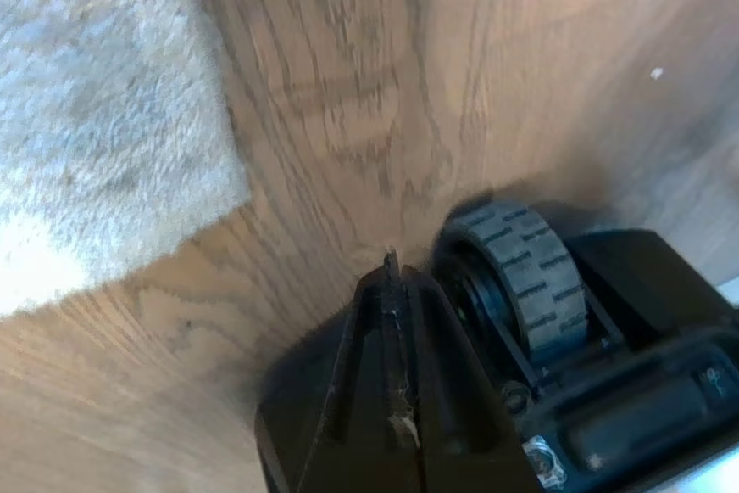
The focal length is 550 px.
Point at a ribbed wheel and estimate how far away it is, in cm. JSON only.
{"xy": [508, 234], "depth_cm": 39.1}
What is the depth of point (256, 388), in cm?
64.0
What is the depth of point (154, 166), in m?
0.279
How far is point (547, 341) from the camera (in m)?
0.408
